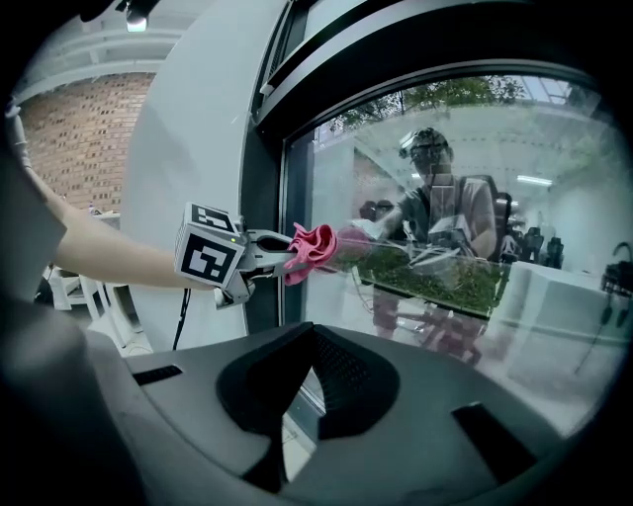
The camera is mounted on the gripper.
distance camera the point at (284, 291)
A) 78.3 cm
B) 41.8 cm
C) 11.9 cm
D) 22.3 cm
B) 41.8 cm
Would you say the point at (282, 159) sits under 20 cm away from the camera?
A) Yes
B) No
B) No
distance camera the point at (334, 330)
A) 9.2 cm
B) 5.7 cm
A) 9.2 cm
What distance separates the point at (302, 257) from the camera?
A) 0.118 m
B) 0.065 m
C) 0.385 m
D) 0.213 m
D) 0.213 m
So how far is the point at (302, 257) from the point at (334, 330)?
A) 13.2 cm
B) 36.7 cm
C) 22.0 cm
A) 13.2 cm
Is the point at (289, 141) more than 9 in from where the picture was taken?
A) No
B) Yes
B) Yes
